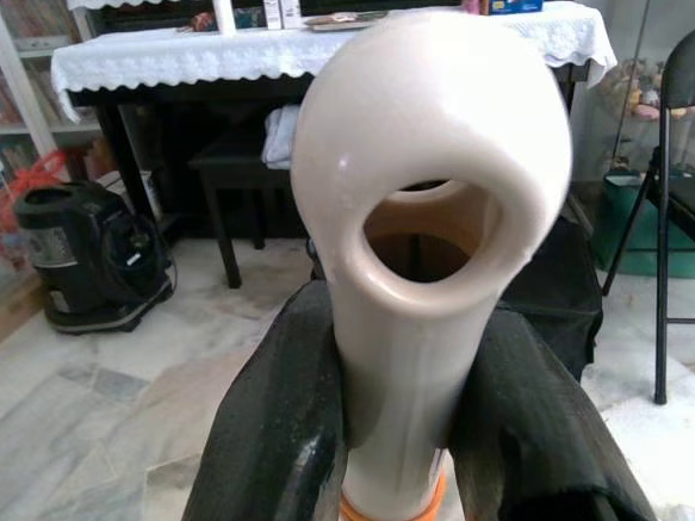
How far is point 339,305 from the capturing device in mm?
62

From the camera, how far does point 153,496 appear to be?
93.5 centimetres

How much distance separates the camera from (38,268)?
1.309 m

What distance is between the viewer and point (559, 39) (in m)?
1.086

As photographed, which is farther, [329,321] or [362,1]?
[362,1]

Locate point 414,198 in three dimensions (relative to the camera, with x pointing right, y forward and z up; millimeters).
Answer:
(9, 64, 8)

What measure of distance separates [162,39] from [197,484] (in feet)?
4.740

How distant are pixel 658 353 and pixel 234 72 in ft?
3.912

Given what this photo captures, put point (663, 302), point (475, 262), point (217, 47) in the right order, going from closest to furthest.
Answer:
point (475, 262) → point (663, 302) → point (217, 47)

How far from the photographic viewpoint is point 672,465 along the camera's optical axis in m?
0.898

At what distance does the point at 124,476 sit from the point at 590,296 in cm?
102.5

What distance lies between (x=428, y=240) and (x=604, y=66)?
1.249m

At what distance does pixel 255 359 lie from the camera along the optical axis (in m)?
0.075

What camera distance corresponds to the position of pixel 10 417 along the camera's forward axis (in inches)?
44.55

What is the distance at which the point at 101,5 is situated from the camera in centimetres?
143.6

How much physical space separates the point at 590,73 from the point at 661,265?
1.540 ft

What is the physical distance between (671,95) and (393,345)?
48.09 inches

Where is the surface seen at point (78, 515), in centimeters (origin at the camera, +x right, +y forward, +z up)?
(-50.9, 91.7, -48.4)

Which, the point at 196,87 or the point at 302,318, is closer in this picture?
the point at 302,318

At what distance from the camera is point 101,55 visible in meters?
1.270

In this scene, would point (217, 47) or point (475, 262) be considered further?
point (217, 47)

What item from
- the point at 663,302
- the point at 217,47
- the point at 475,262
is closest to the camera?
the point at 475,262

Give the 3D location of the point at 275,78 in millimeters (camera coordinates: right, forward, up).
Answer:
(-178, 1224, 460)
